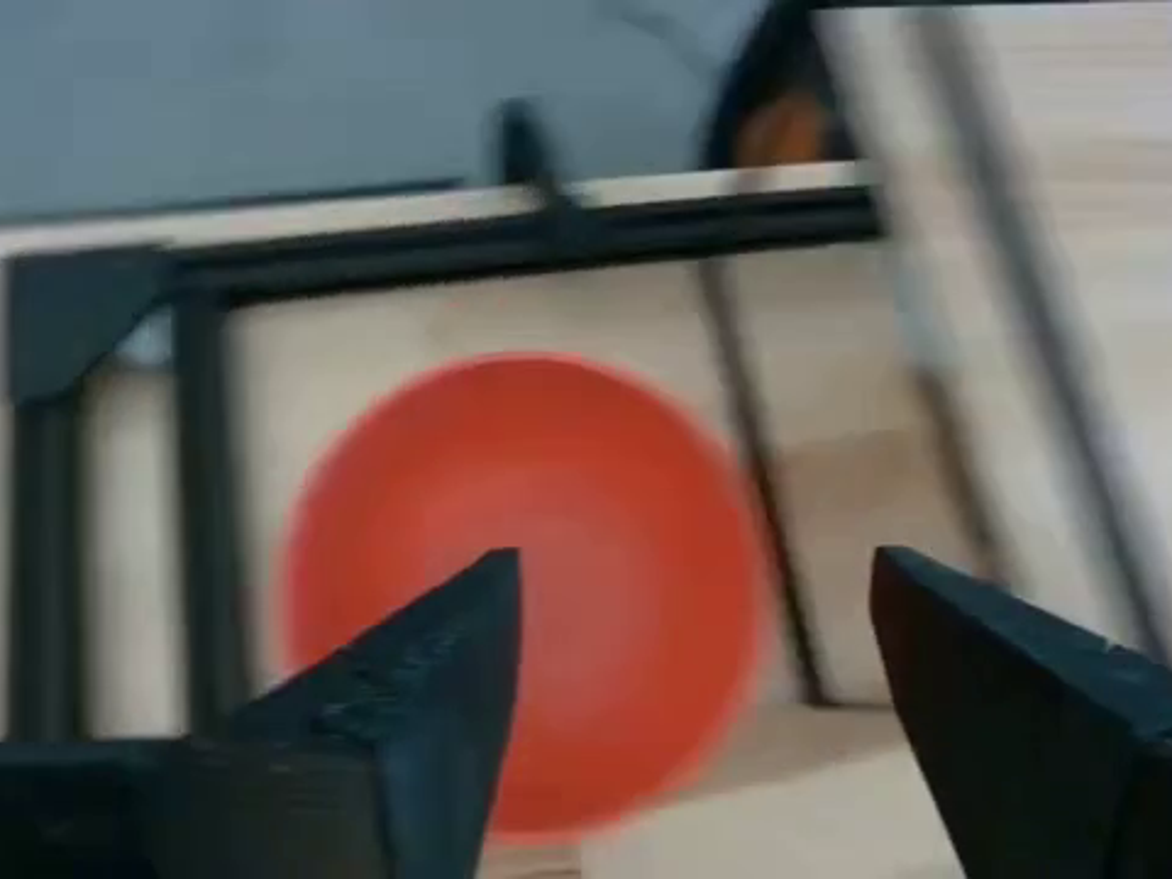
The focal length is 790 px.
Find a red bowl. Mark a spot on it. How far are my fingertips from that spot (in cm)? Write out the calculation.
Where the fingertips would meet: at (700, 585), depth ≈ 11.0 cm
Red bowl: at (526, 452), depth ≈ 31.4 cm
Forward = object depth − fingertip depth = 31.4 − 11.0 = 20.4 cm
Right of the fingertips ≈ -5.0 cm
Down from the fingertips ≈ -1.7 cm
Straight-line distance = √(forward² + right² + down²) = √(20.4² + (-5.0)² + (-1.7)²) = 21.1 cm
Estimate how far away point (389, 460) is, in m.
0.293
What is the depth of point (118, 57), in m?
1.317
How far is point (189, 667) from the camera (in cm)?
27.4
